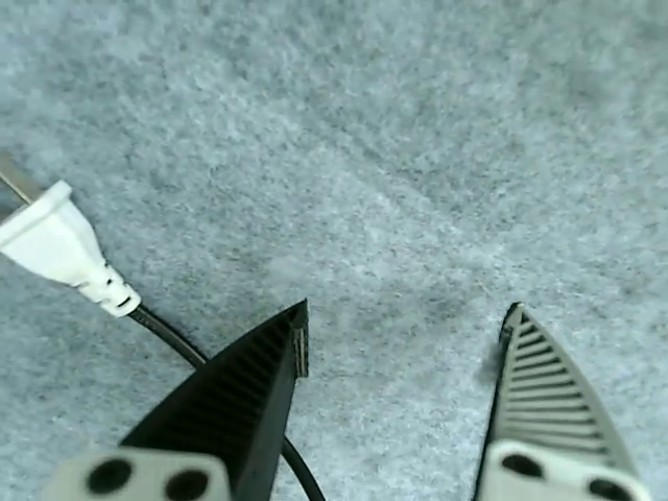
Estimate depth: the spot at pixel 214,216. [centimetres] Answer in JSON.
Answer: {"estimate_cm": 12.4}
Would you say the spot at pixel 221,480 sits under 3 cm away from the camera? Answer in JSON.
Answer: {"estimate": false}
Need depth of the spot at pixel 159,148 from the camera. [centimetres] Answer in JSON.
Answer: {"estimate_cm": 11.4}
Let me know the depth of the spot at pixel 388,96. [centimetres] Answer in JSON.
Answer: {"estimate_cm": 10.5}
